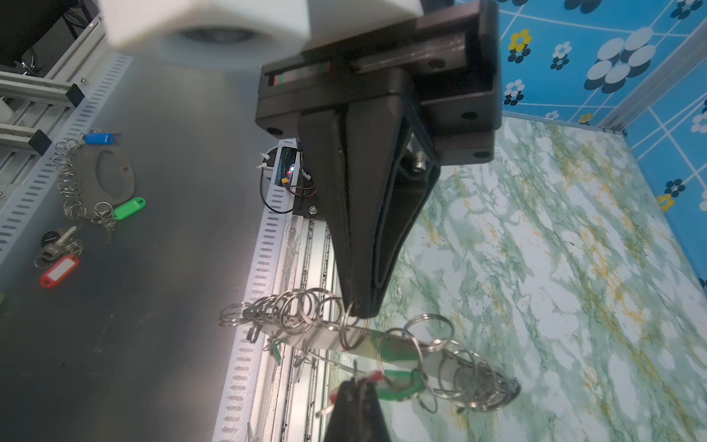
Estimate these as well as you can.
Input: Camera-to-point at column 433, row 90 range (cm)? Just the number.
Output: 12.0
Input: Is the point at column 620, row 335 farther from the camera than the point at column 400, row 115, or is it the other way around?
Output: point at column 620, row 335
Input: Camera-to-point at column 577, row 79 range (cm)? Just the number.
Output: 74.0
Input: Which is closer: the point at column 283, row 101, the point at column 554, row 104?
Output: point at column 283, row 101
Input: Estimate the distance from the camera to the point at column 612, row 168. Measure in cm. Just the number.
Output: 71.1
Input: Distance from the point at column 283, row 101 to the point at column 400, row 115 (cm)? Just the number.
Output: 5.5
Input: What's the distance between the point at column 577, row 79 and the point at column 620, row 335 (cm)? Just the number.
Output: 56.7
